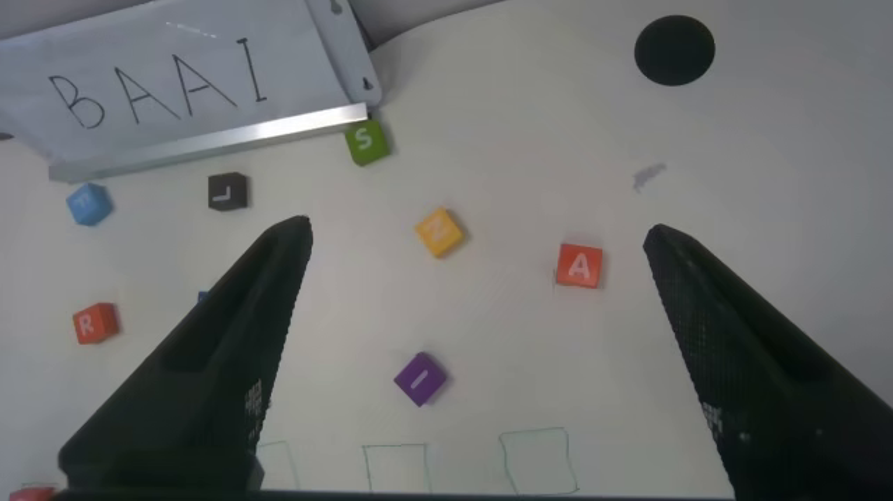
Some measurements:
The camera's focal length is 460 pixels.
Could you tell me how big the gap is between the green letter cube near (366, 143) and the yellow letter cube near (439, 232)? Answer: 6.8 cm
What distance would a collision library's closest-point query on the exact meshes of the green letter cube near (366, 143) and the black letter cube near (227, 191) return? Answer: 10.2 cm
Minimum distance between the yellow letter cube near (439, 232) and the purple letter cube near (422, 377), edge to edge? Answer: 7.5 cm
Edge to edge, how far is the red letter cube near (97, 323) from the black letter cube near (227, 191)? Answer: 13.8 cm
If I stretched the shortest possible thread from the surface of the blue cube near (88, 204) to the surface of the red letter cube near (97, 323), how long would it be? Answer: 8.0 cm
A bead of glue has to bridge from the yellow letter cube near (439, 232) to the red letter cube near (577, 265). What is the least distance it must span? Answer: 7.4 cm
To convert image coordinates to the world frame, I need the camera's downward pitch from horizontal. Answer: 77 degrees
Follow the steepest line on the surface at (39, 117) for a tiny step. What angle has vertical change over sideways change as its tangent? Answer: 61 degrees
